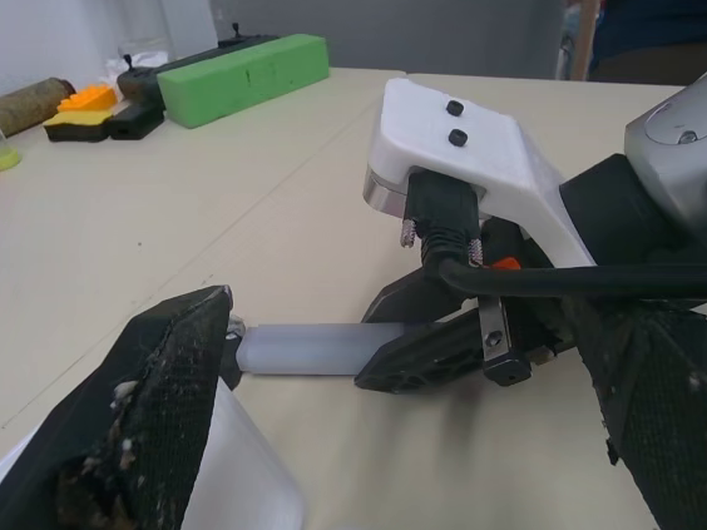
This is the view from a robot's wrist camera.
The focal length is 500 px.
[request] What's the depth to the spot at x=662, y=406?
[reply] Maybe 7.0 centimeters.
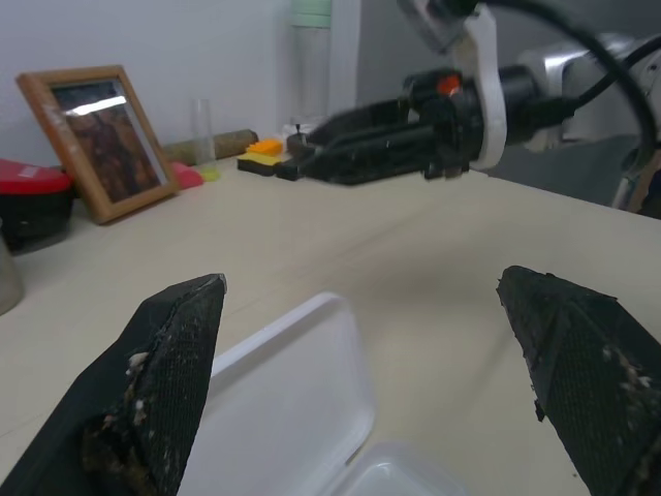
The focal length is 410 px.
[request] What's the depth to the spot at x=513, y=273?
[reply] Maybe 9.9 centimeters.
